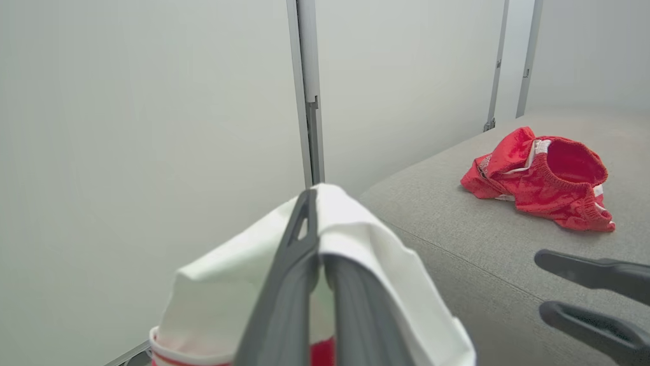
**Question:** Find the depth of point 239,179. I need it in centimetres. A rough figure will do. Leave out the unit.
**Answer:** 70

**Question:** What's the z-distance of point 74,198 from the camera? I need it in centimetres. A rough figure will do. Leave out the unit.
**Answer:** 51

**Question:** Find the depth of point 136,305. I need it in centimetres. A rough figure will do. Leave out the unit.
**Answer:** 63

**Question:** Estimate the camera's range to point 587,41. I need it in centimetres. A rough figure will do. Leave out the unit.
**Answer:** 104

